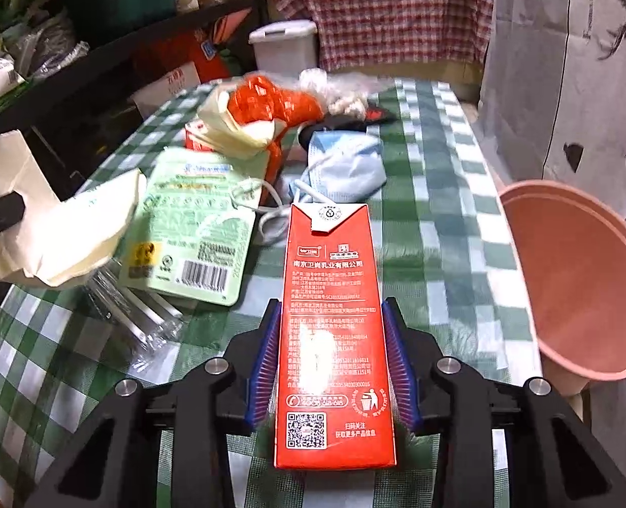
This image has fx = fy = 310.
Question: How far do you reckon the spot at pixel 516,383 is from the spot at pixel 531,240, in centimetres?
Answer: Just about 27.8cm.

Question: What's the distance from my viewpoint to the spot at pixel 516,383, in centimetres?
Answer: 13.6cm or so.

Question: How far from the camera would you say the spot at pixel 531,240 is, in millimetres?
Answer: Maybe 336mm.

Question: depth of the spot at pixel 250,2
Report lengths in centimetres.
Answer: The camera is 74.8cm from the spot at pixel 250,2.

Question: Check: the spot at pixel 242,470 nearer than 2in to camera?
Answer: no

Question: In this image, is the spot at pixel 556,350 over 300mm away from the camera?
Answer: yes

